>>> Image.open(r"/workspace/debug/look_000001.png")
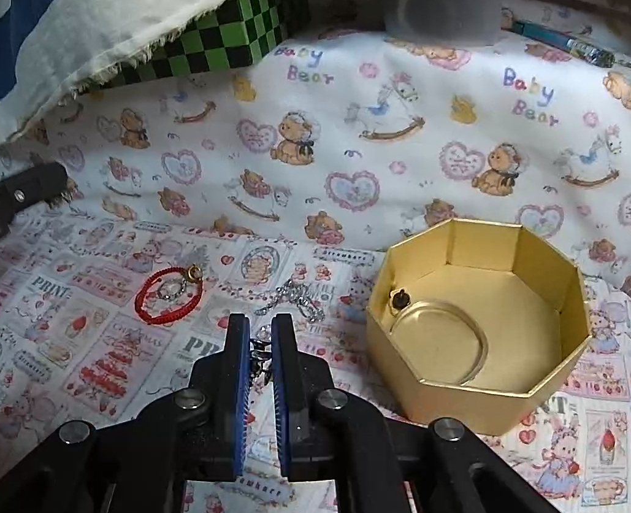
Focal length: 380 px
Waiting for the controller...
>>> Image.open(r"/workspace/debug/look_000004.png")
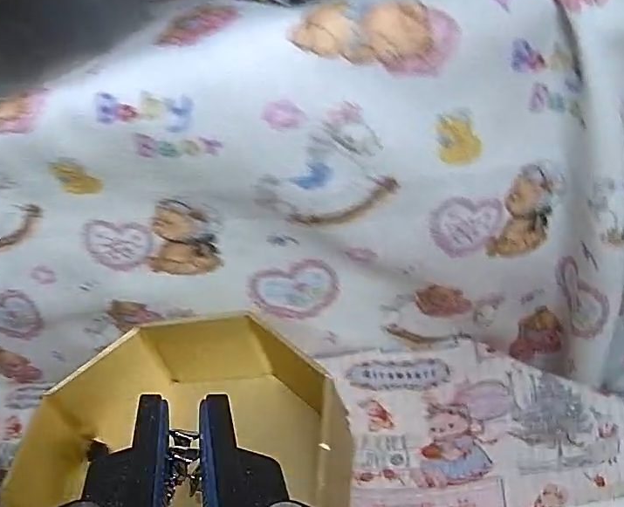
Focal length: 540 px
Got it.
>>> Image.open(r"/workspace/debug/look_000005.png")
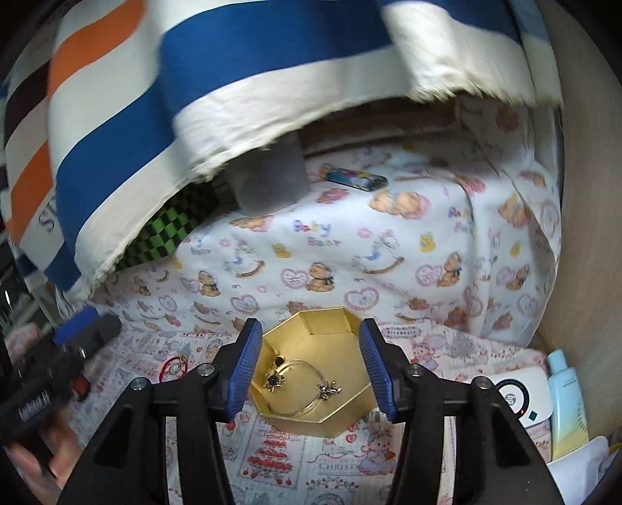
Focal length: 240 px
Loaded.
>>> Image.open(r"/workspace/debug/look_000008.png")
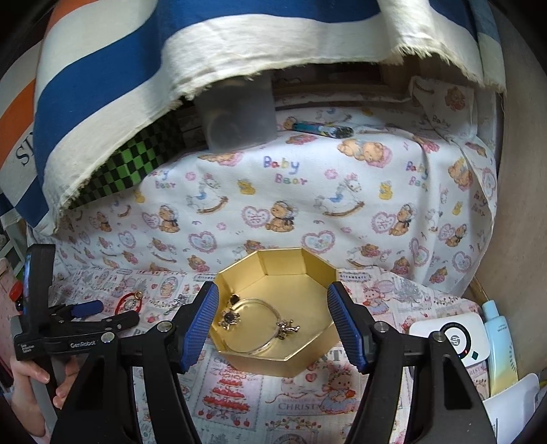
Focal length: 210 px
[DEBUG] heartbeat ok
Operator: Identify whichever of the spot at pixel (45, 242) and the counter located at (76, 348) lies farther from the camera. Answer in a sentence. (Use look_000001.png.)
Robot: I'd go with the spot at pixel (45, 242).
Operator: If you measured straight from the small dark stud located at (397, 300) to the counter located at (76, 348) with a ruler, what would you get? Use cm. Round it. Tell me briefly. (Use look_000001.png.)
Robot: Straight line: 22 cm.
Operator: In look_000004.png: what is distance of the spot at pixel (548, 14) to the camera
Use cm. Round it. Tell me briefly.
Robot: Roughly 14 cm.
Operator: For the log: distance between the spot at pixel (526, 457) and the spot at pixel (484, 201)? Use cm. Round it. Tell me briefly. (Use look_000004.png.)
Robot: Around 10 cm, point to point.
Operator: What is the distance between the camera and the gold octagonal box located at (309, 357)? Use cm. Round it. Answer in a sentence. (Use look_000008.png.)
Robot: I'd say 13 cm.
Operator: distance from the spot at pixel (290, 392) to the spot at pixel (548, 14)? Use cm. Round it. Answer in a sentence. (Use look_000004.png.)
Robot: That's roughly 17 cm.
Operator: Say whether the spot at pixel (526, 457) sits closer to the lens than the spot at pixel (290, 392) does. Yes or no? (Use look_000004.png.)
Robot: Yes
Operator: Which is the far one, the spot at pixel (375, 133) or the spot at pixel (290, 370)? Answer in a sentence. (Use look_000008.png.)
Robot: It's the spot at pixel (375, 133).
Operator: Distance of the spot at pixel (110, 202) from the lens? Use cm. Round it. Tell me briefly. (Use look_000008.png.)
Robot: Maybe 21 cm.
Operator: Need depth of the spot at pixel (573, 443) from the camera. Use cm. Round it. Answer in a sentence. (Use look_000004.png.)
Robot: I'd estimate 18 cm.
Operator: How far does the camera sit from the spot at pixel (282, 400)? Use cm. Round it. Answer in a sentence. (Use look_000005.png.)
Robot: Its depth is about 20 cm.
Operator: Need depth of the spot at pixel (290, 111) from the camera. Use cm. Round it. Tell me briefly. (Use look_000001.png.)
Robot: Approximately 22 cm.
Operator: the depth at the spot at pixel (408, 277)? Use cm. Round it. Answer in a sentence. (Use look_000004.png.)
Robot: It's about 20 cm away.
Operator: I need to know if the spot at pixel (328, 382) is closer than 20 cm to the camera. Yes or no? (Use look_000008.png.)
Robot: Yes
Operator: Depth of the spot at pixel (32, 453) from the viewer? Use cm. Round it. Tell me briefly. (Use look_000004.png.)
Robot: 17 cm or so.
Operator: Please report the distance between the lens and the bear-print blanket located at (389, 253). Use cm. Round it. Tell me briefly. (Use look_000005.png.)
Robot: Depth: 19 cm.
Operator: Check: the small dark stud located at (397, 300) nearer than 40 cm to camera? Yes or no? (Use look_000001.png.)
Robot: Yes
